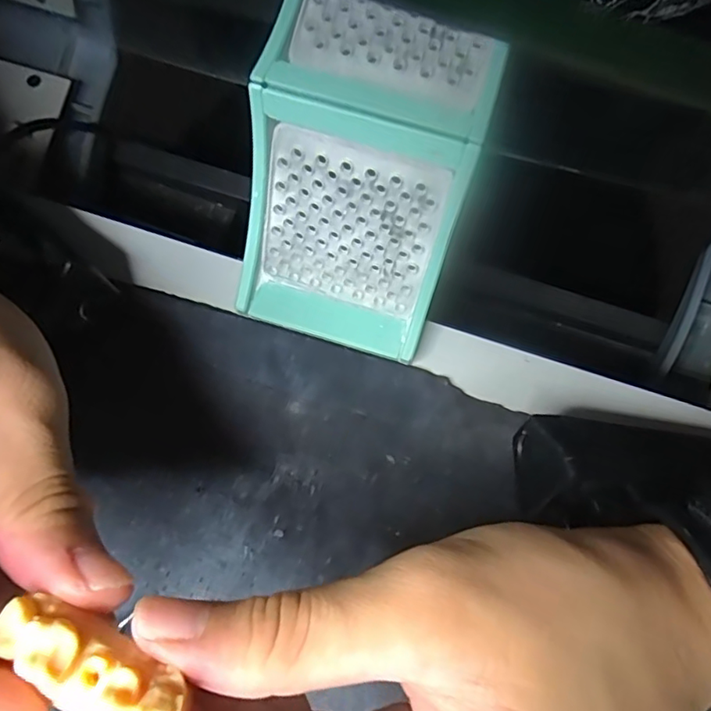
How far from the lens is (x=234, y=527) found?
0.700 feet

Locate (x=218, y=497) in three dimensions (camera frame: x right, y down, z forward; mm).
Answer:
(-54, 55, 216)

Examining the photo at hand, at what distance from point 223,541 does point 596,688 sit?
0.480 ft

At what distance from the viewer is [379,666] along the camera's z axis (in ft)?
0.35

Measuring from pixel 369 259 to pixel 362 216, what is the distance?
17 mm

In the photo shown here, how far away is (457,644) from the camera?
0.11 meters

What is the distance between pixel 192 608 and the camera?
0.11 meters

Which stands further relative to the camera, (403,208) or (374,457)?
(374,457)

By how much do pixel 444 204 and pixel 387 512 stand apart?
0.12 meters

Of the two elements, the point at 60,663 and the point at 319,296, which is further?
the point at 319,296

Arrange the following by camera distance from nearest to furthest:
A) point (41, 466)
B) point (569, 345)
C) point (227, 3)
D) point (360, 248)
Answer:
point (41, 466) → point (360, 248) → point (569, 345) → point (227, 3)

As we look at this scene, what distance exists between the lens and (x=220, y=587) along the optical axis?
0.688 feet

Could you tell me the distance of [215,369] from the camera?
0.741 feet

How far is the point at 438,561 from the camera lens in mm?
116

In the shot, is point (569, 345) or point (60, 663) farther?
point (569, 345)

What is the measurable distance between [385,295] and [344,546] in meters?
0.10

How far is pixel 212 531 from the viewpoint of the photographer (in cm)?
21.3

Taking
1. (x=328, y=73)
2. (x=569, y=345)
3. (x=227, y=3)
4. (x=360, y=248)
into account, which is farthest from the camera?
(x=227, y=3)

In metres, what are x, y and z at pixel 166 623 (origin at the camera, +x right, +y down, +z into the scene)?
(-0.037, 0.053, 0.108)

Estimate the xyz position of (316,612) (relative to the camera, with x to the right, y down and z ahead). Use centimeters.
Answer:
(-0.8, 5.2, 11.1)

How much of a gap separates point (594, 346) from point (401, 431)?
177mm

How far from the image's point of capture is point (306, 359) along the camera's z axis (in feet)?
0.74

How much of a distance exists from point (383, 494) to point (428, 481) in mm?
18
